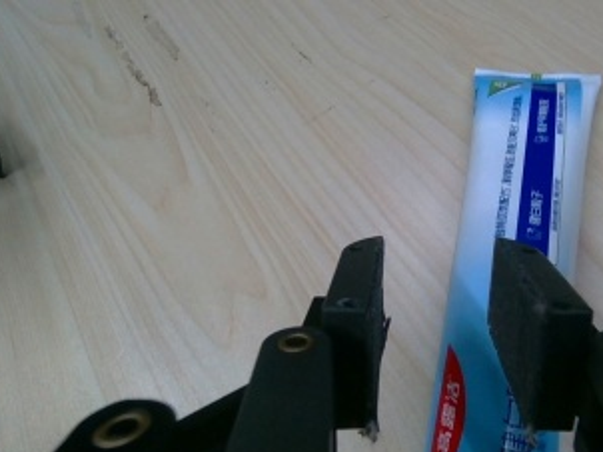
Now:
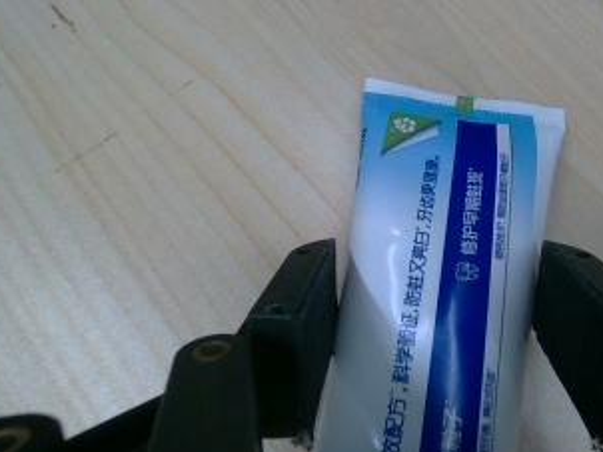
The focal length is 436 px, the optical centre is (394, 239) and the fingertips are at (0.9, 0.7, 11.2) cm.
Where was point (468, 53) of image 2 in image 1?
[537, 54]
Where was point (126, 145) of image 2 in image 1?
[340, 111]
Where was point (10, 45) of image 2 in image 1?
[279, 71]
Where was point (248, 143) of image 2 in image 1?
[407, 107]
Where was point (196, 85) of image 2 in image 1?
[376, 81]
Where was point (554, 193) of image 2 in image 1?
[596, 121]
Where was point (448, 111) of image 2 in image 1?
[526, 79]
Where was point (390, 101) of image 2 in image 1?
[491, 77]
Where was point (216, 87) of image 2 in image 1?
[388, 81]
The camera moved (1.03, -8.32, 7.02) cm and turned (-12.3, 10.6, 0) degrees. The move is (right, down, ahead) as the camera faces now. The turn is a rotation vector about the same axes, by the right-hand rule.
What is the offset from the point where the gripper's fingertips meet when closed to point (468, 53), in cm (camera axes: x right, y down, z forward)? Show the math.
Same point in image 1: (537, 54)
Lens distortion: small
With the camera's turn undone = (537, 54) rotated by (12.3, -10.6, 0) degrees = (463, -58)
Shift in y = -58 - 53 = -111 px
Pixels from centre = -58 - 239 = -297 px
Depth = (focal length · move down - pixels from centre · move ahead) / shift = (436 · (-8.32) - (-297) · 7.02) / (-111) = (-3627.52 - (-2084.94)) / (-111) = -1542.58 / (-111) = 13.9 cm
Right of the camera = (x - centre x) · depth / focal length = (468 - 394) · 13.9 / 436 = 2.4 cm
Down from the camera = (y - centre y) · depth / focal length = (53 - 239) · 13.9 / 436 = -5.9 cm
From the fingertips = (right, down, depth) - fingertips = (2.4, -5.9, 13.9) - (0.9, 0.7, 11.2) = (1.5, -6.6, 2.7) cm
Is that point where the fingertips would close? no
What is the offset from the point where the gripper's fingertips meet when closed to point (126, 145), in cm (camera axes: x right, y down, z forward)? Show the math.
Same point in image 1: (340, 111)
Lens distortion: small
With the camera's turn undone = (340, 111) rotated by (12.3, -10.6, 0) degrees = (245, -8)
Shift in y = -8 - 145 = -153 px
Pixels from centre = -8 - 239 = -247 px
Depth = (focal length · move down - pixels from centre · move ahead) / shift = (436 · (-8.32) - (-247) · 7.02) / (-153) = (-3627.52 - (-1733.94)) / (-153) = -1893.58 / (-153) = 12.4 cm
Right of the camera = (x - centre x) · depth / focal length = (126 - 394) · 12.4 / 436 = -7.6 cm
Down from the camera = (y - centre y) · depth / focal length = (145 - 239) · 12.4 / 436 = -2.7 cm
From the fingertips = (right, down, depth) - fingertips = (-7.6, -2.7, 12.4) - (0.9, 0.7, 11.2) = (-8.5, -3.4, 1.2) cm
Is that point where the fingertips would close? no
